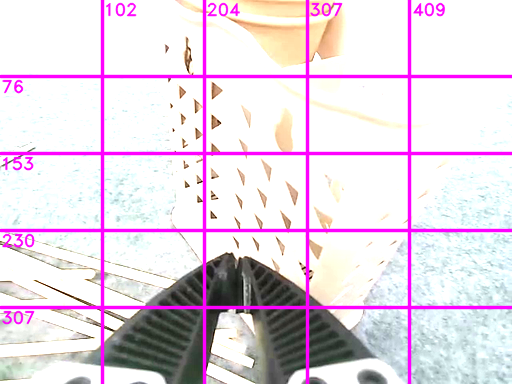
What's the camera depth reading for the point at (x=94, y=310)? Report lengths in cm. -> 20.2 centimetres.
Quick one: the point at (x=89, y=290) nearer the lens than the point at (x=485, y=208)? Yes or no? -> Yes.
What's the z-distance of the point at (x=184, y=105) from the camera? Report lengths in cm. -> 18.2 centimetres.
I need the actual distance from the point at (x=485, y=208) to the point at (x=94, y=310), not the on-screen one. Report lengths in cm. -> 31.3 centimetres.
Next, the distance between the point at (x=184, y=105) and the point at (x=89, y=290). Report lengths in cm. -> 11.9 centimetres.
